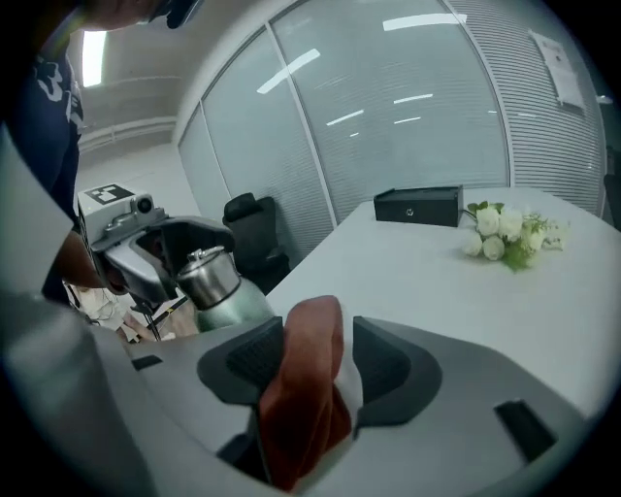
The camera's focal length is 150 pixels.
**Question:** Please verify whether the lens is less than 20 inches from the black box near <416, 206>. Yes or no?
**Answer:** Yes

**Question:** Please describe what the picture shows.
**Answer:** A gripper holds a reddish-brown cloth near a white table with a black box and white flowers, while a second gripper at the left is beside a pale green container with a metallic top.

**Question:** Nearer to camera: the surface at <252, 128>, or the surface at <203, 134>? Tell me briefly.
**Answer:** Should be the surface at <252, 128>.

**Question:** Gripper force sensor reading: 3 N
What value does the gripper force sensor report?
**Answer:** 3 N

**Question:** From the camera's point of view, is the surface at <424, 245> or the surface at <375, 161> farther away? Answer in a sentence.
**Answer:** My answer is the surface at <375, 161>.

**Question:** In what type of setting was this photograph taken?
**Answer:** An indoor office room

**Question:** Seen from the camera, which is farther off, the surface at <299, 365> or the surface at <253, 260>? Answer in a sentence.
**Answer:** That would be the surface at <253, 260>.

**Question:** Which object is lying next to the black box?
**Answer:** A bunch of white flowers

